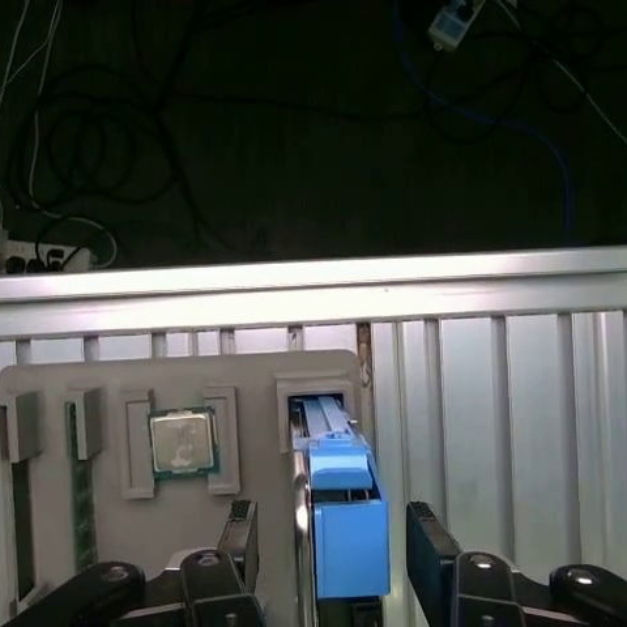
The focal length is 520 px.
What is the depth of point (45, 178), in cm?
113.0
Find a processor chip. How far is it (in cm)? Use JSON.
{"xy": [183, 442], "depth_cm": 28.0}
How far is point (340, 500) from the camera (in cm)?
14.5
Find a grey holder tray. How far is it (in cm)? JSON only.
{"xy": [259, 379], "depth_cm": 29.3}
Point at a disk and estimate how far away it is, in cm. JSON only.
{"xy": [344, 524], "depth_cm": 14.3}
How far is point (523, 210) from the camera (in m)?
1.144
